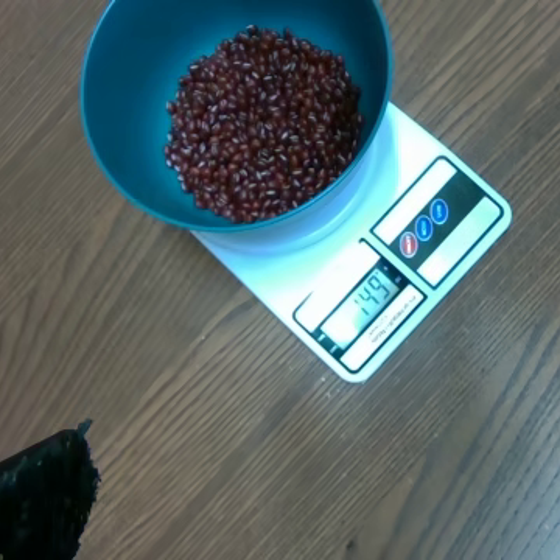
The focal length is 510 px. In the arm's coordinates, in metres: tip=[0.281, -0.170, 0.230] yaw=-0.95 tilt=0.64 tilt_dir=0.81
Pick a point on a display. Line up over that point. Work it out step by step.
Display: at (375, 293)
Where the gripper would land: (388, 395)
Offset right in the image ≈ -0.007 m
Offset up in the image ≈ 0.064 m
Image right, in the arm's axes = (cos(yaw), sin(yaw)) = (cos(-0.95), sin(-0.95)) = (0.582, -0.813)
Image up, in the arm's axes = (-sin(yaw), cos(yaw)) = (0.813, 0.582)
Move = offset right · image right + offset up · image up = -0.007 · (0.582, -0.813) + 0.064 · (0.813, 0.582) = (0.048, 0.043) m
New position = tip + move = (0.281, -0.170) + (0.048, 0.043) = (0.329, -0.127) m
Distance to move = √(0.048² + 0.043²) = 0.064 m
Already lined up (within 0.02 m)? 0.064 ≥ 0.02, so no
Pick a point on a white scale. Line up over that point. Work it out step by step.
White scale: at (350, 269)
Where the gripper would land: (388, 395)
Offset right in the image ≈ -0.022 m
Offset up in the image ≈ 0.079 m
Image right, in the arm's axes = (cos(yaw), sin(yaw)) = (cos(-0.95), sin(-0.95)) = (0.582, -0.813)
Image up, in the arm's axes = (-sin(yaw), cos(yaw)) = (0.813, 0.582)
Move = offset right · image right + offset up · image up = -0.022 · (0.582, -0.813) + 0.079 · (0.813, 0.582) = (0.051, 0.064) m
New position = tip + move = (0.281, -0.170) + (0.051, 0.064) = (0.332, -0.106) m
Distance to move = √(0.051² + 0.064²) = 0.082 m
Already lined up (within 0.02 m)? 0.082 ≥ 0.02, so no
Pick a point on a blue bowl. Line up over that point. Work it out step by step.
Blue bowl: at (157, 33)
Where the gripper would land: (388, 395)
Offset right in the image ≈ -0.134 m
Offset up in the image ≈ 0.214 m
Image right, in the arm's axes = (cos(yaw), sin(yaw)) = (cos(-0.95), sin(-0.95)) = (0.582, -0.813)
Image up, in the arm's axes = (-sin(yaw), cos(yaw)) = (0.813, 0.582)
Move = offset right · image right + offset up · image up = -0.134 · (0.582, -0.813) + 0.214 · (0.813, 0.582) = (0.096, 0.233) m
New position = tip + move = (0.281, -0.170) + (0.096, 0.233) = (0.377, 0.063) m
Distance to move = √(0.096² + 0.233²) = 0.252 m
Already lined up (within 0.02 m)? 0.252 ≥ 0.02, so no
